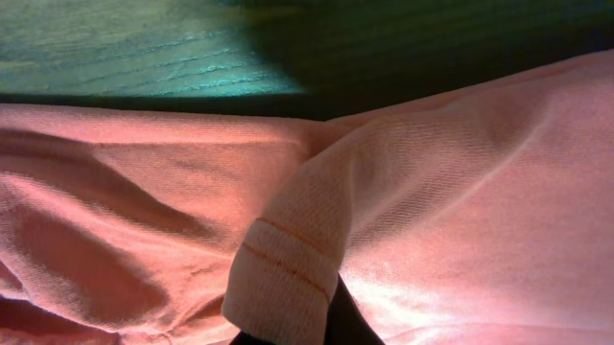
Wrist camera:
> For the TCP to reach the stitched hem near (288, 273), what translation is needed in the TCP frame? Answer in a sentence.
I'd say 0.4 centimetres left, 1.7 centimetres up and 1.3 centimetres back.
